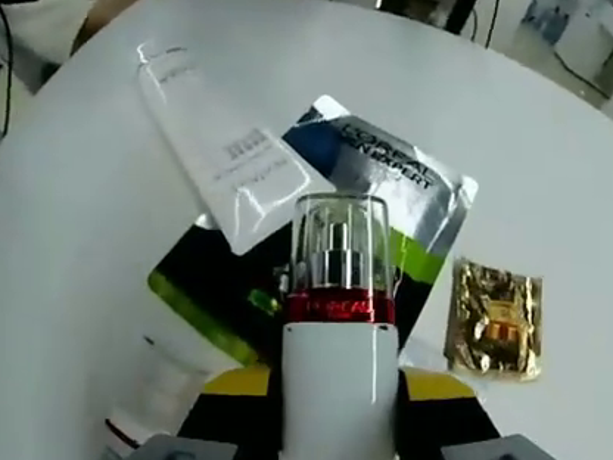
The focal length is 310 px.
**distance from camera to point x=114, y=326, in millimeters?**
128 mm

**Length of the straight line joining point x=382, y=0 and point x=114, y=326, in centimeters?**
176.0 cm

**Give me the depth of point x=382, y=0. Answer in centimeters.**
127.7 cm

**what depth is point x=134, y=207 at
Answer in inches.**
6.2 in

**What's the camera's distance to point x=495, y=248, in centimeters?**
16.4 cm

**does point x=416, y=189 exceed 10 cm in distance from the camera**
yep

